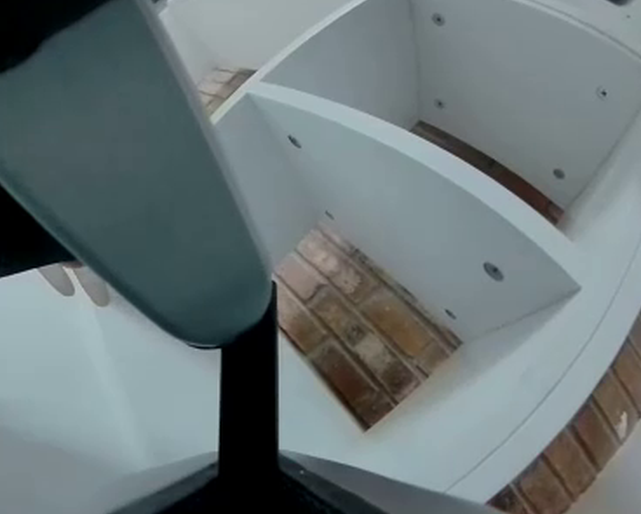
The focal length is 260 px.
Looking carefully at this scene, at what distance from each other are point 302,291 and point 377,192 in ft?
0.955

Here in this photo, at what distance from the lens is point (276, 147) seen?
0.258 m

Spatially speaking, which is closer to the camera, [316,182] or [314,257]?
[316,182]

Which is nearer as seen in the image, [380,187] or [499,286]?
[499,286]

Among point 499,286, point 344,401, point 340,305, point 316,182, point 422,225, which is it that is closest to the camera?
point 499,286

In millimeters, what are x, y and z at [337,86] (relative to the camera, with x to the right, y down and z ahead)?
(24, -181, 270)

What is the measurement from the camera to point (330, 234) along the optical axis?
0.490 meters

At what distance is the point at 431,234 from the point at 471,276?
0.040 m

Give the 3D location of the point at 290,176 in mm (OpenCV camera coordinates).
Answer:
(-32, -91, 299)

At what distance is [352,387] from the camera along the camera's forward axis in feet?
1.241

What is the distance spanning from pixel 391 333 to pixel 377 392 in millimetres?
93

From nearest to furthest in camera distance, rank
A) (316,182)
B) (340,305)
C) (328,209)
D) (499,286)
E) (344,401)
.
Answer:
(499,286), (316,182), (328,209), (344,401), (340,305)

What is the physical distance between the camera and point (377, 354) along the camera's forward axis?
389 millimetres

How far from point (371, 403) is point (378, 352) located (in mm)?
78

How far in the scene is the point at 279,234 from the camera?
0.353m

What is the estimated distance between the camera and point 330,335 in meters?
0.419

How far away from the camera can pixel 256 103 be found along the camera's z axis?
21.1 cm

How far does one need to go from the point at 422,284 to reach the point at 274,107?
213 millimetres

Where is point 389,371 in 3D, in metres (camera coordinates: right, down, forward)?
(0.110, 0.168, 0.375)

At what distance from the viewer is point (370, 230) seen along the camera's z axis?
0.276 m

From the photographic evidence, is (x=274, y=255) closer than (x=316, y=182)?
No

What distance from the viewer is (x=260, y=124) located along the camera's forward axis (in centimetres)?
22.9

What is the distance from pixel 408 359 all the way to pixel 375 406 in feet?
0.285
